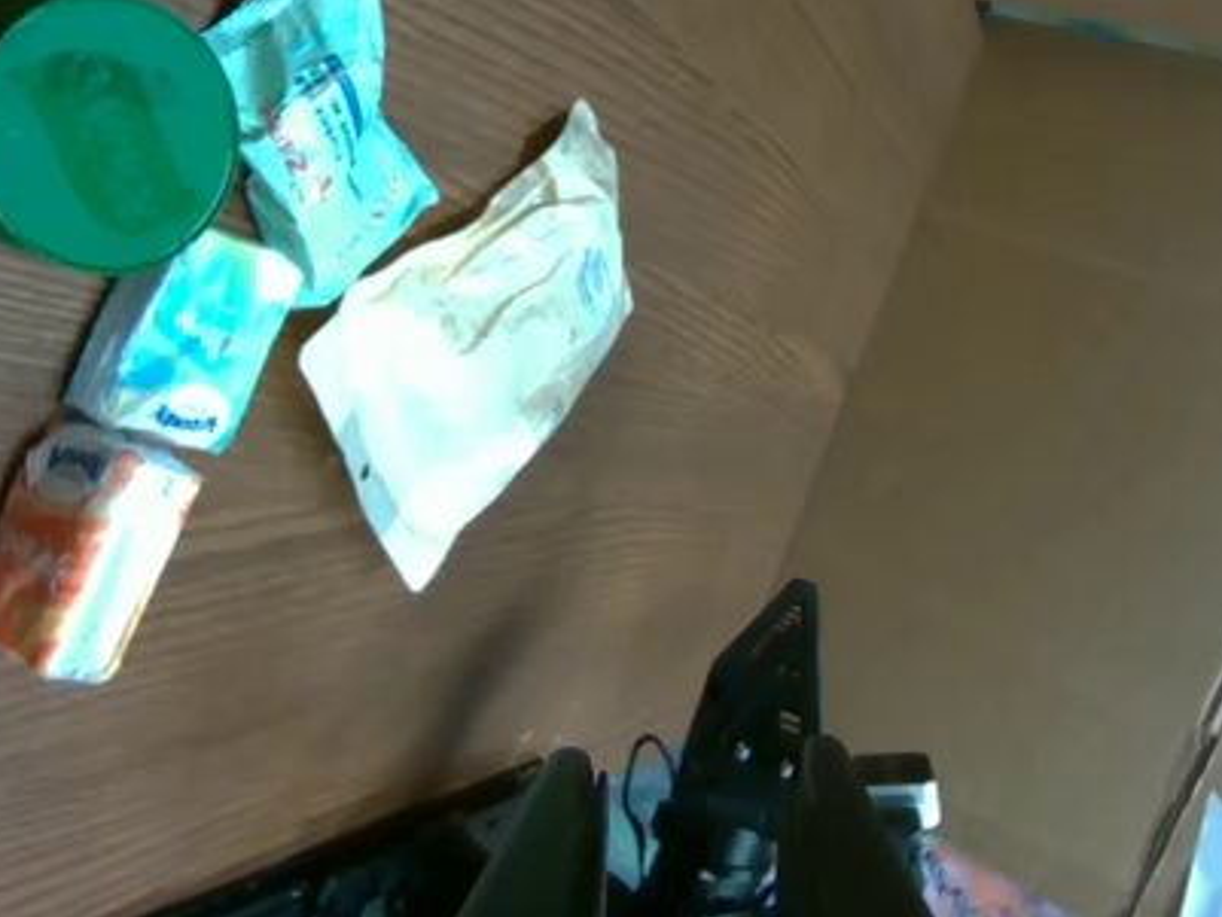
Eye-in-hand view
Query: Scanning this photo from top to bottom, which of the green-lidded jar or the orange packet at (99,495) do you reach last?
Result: the orange packet
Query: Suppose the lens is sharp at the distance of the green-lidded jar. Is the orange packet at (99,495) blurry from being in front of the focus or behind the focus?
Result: behind the focus
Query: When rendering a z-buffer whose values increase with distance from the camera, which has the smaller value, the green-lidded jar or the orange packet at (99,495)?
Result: the green-lidded jar
